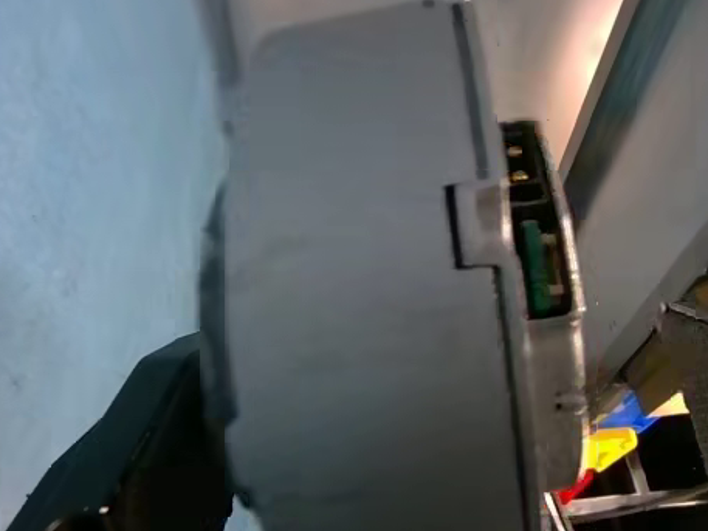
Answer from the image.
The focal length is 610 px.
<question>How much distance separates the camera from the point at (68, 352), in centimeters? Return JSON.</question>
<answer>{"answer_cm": 30.2}</answer>
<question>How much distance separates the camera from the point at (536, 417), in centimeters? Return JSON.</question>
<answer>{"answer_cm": 7.0}</answer>
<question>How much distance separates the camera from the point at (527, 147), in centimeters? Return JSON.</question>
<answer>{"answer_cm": 8.9}</answer>
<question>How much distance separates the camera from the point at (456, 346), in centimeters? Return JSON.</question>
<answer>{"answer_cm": 6.4}</answer>
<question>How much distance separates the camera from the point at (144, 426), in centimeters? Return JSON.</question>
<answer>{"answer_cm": 7.1}</answer>
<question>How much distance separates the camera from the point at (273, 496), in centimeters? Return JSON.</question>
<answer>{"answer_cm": 6.9}</answer>
